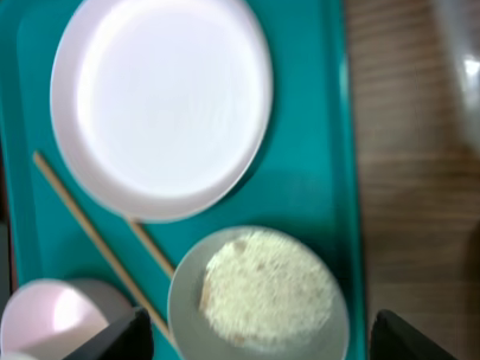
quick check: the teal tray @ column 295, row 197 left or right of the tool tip right
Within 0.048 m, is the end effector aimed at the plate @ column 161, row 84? no
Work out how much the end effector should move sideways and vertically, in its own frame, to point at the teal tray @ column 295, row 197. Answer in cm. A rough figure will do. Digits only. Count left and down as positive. -2, +5
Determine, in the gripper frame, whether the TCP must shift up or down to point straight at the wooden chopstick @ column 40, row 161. down
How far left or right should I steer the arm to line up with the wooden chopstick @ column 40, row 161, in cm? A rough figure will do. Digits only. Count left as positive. +20
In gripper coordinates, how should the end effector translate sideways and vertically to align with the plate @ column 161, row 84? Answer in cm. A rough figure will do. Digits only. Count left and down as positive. +8, -2
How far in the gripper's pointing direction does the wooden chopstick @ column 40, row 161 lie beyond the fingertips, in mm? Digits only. 248
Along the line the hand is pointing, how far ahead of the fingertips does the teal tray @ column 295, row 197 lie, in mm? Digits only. 179
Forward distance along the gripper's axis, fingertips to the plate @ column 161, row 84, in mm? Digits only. 232
